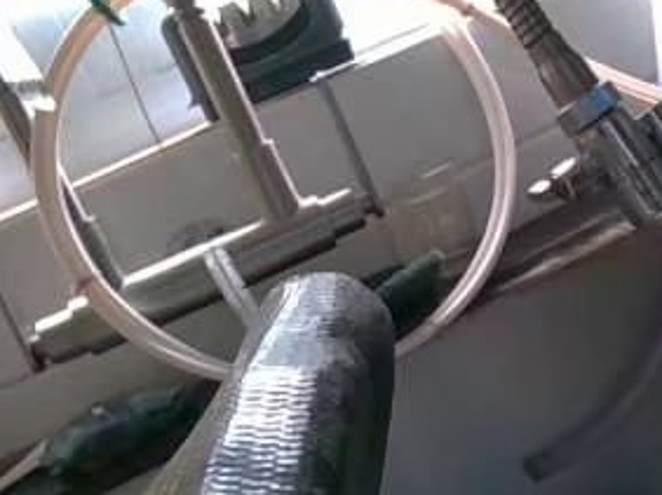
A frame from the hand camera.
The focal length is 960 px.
Q: How much distance separates the camera from the spot at pixel (348, 85), in mm? A rough figure will do.
A: 510
Q: Work out how far the spot at pixel (301, 294) is from the camera's viewpoint. Answer in mm. A rough figure will do.
A: 95
Q: Estimate, in the real 3D scene, the distance from the spot at pixel (606, 104) to the spot at pixel (78, 385). Answer in mm. A rough figure will do.
A: 328
Q: What is the distance between the camera and the spot at pixel (606, 104), in mm? A rough figure will do.
A: 325
Q: Need depth of the spot at pixel (428, 353) from the camera. Answer in mm. A rough figure will do.
A: 483
Q: Compute the depth of the spot at pixel (78, 385) in camera coordinates. Answer in mm. A rough figure will do.
A: 520
Q: Are the camera and the spot at pixel (64, 470) separated by more than 630 mm?
A: no
